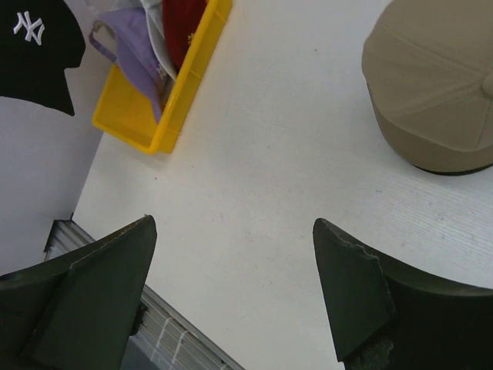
Between the brim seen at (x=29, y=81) and the tan cap seen at (x=427, y=63), which would max() with key set to pixel x return, the tan cap seen at (x=427, y=63) or the brim?
a) the tan cap b) the brim
a

Which side edge of the image does the tan cap seen at (x=427, y=63) fail to be nearer to than the brim, left or right?
a) left b) right
a

